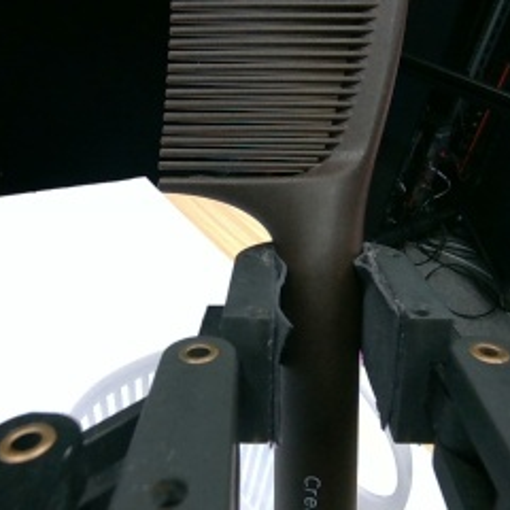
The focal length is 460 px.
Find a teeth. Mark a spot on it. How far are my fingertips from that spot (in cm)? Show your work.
Where the fingertips would meet: pixel (316, 281), depth ≈ 11.2 cm
Teeth: pixel (266, 56), depth ≈ 8.8 cm
Ahead = object depth − fingertip depth = 8.8 − 11.2 = -2.4 cm
Right of the fingertips ≈ -1.1 cm
Down from the fingertips ≈ -4.4 cm
Total distance = √(ahead² + right² + down²) = √((-2.4)² + (-1.1)² + (-4.4)²) = 5.1 cm
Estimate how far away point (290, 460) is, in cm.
9.2
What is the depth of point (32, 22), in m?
0.578
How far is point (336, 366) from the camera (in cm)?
9.0
